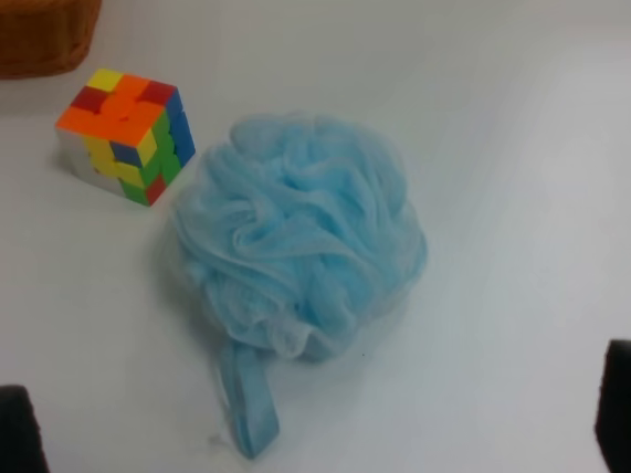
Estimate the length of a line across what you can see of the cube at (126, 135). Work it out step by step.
Actual size ≈ 7.3 cm
Endpoints: (89, 182), (168, 84)
Size in the image = sqrt((168 - 89)^2 + (182 - 84)^2) = 126 px
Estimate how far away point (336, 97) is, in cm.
44.5
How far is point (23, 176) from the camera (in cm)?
40.1
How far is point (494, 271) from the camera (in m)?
0.36
